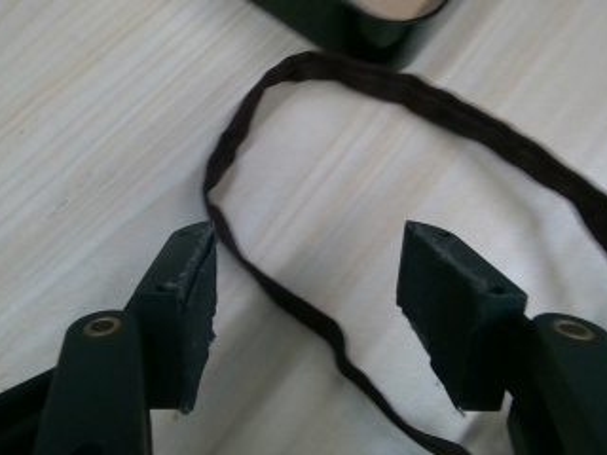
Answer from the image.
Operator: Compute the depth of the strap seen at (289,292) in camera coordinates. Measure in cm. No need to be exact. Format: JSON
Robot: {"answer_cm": 14}
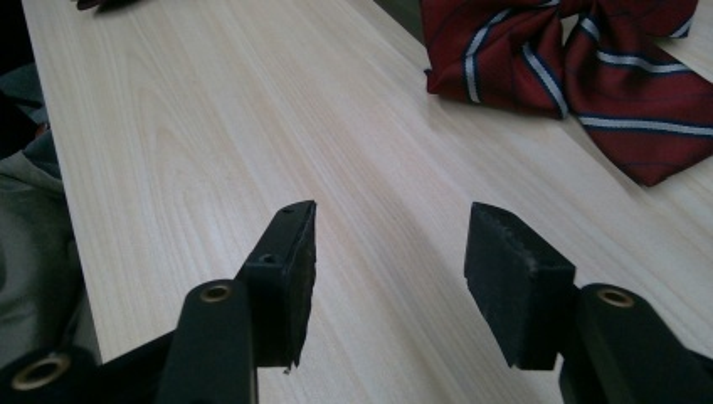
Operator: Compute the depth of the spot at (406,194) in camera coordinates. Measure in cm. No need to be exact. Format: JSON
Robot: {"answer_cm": 18}
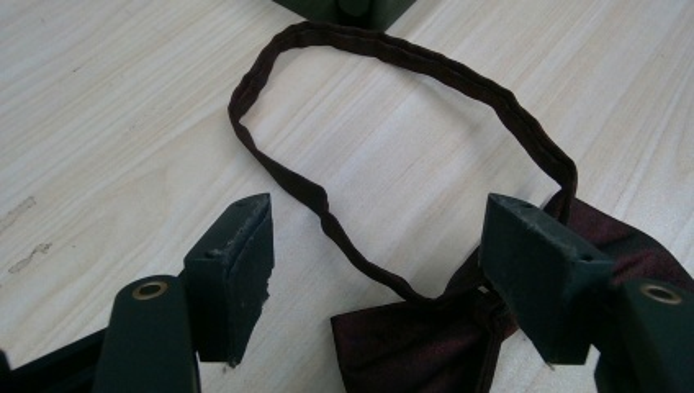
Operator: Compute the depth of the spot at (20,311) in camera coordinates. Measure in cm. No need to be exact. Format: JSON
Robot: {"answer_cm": 14}
